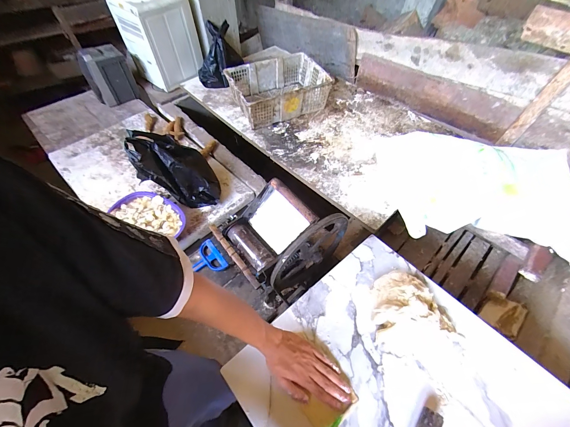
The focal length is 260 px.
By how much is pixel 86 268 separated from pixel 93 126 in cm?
156.6

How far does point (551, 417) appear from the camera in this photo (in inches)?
18.38

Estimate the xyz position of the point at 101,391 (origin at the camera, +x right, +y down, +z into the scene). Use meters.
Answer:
(-0.176, 0.171, 0.250)

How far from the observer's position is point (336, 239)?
0.748 meters

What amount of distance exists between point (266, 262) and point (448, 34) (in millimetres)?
1797

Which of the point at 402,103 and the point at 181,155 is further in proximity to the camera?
the point at 402,103

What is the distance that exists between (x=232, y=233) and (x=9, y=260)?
0.547 m

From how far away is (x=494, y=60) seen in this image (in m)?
1.118

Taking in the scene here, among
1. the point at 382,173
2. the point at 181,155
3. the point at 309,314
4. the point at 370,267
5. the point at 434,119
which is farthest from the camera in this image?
the point at 434,119

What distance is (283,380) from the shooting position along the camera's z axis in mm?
492

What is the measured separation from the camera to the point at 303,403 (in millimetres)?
483

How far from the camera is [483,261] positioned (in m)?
1.077

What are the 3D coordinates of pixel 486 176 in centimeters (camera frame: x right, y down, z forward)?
(68.8, -12.8, 89.0)

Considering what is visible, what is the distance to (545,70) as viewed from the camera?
1026 millimetres

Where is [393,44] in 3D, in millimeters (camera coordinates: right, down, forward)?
(562, -882, 1354)

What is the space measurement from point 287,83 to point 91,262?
61.22 inches

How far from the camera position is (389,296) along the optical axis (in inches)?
22.42

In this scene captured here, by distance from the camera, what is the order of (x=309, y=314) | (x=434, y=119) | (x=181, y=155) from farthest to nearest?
(x=434, y=119) → (x=181, y=155) → (x=309, y=314)

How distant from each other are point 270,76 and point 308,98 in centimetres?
32.5

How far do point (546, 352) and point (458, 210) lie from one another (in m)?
0.460

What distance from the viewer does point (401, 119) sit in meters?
1.381

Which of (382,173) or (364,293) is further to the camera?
(382,173)

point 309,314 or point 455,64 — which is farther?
point 455,64
